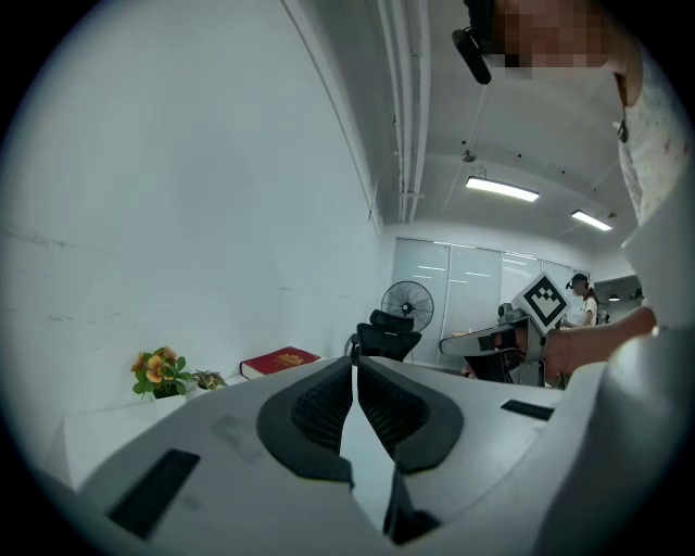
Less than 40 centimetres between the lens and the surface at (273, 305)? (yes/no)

no

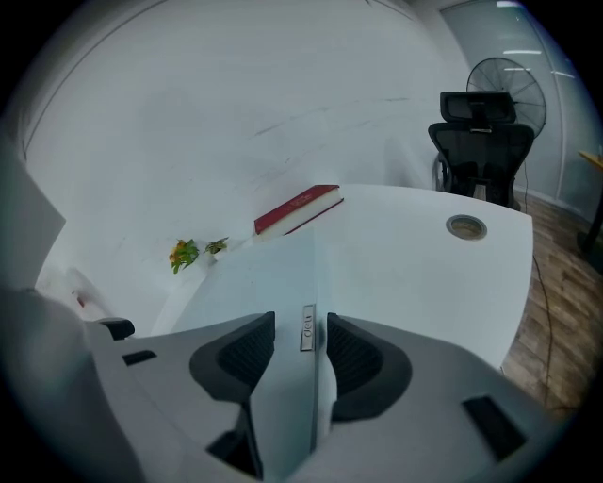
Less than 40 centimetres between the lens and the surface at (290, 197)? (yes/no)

no

